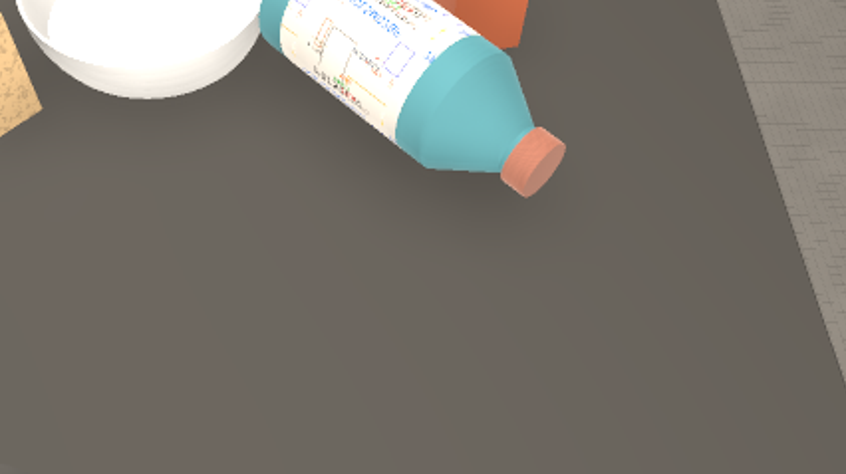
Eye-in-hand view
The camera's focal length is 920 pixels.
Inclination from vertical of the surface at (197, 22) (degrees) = 90
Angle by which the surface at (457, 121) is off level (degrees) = 55
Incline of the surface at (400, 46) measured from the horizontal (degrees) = 25
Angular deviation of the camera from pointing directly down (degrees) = 32
